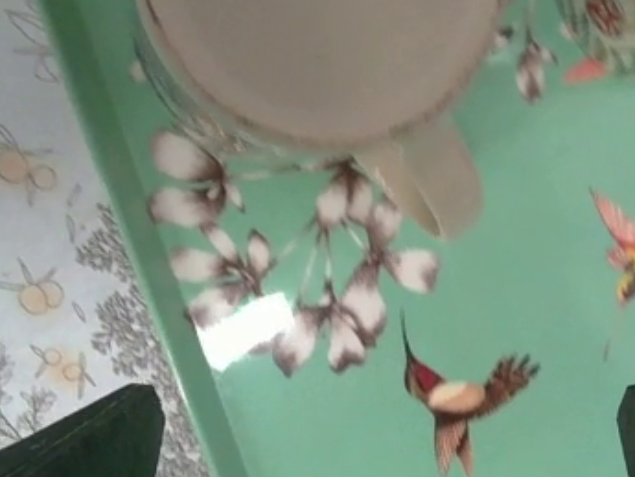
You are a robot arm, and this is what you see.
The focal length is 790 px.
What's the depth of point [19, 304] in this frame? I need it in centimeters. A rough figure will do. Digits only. 30
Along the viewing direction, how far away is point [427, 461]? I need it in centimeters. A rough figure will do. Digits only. 33
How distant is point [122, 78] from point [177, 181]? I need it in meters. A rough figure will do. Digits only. 0.04
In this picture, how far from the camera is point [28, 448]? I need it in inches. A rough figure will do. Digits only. 4
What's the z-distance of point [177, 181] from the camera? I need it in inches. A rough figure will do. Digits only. 12
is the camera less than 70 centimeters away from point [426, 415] yep
